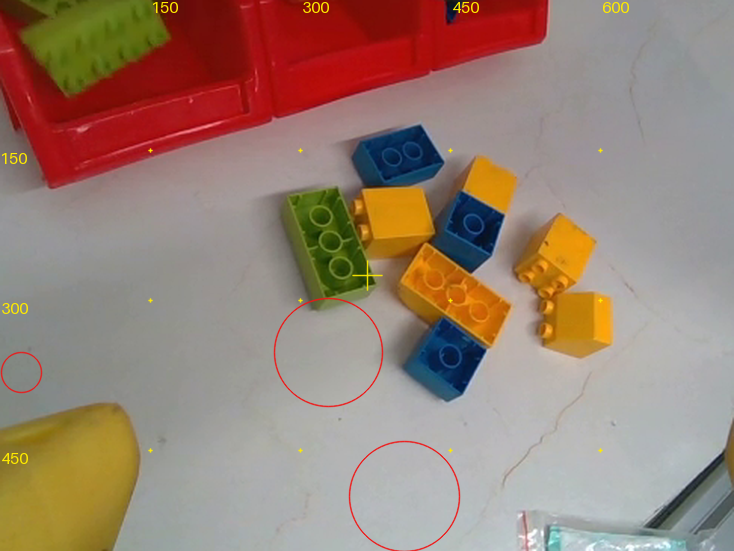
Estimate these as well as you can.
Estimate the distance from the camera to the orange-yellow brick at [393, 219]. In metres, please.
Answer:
I'd estimate 0.337 meters.
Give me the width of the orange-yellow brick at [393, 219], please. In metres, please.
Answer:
The orange-yellow brick at [393, 219]: about 0.045 meters.
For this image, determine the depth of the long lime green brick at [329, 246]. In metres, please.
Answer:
Close to 0.332 meters.
